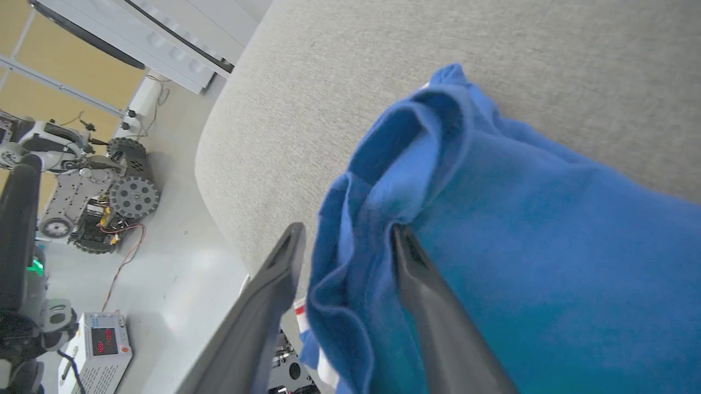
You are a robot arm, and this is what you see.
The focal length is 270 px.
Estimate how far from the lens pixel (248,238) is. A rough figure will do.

Around 27 cm.

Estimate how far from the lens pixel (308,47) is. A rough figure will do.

Around 28 cm.

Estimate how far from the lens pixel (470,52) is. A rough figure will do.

Around 16 cm.

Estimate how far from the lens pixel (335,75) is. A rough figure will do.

Around 23 cm.

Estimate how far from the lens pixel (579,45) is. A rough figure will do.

Around 12 cm.

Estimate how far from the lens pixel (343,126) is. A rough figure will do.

Around 21 cm.

